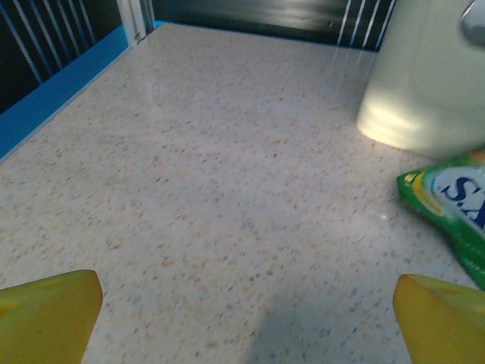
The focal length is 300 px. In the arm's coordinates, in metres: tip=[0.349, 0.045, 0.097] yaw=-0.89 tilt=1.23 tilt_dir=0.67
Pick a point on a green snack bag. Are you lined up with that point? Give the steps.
Green snack bag: pixel (449, 203)
Going straight down, the gripper lands at: (238, 357)
Offset right in the image: about 0.148 m
Offset up in the image: about 0.095 m
Image right, in the arm's axes = (cos(yaw), sin(yaw)) = (cos(-0.89), sin(-0.89)) = (0.629, -0.777)
Image up, in the arm's axes = (-sin(yaw), cos(yaw)) = (0.777, 0.629)
Move = offset right * image right + offset up * image up = 0.148 * (0.629, -0.777) + 0.095 * (0.777, 0.629) = (0.167, -0.055) m
New position = tip + move = (0.349, 0.045) + (0.167, -0.055) = (0.516, -0.010) m
Length of the move = sqrt(0.167^2 + (-0.055)^2) = 0.176 m
Lined up (within 0.02 m)? 0.176 >= 0.02, so no
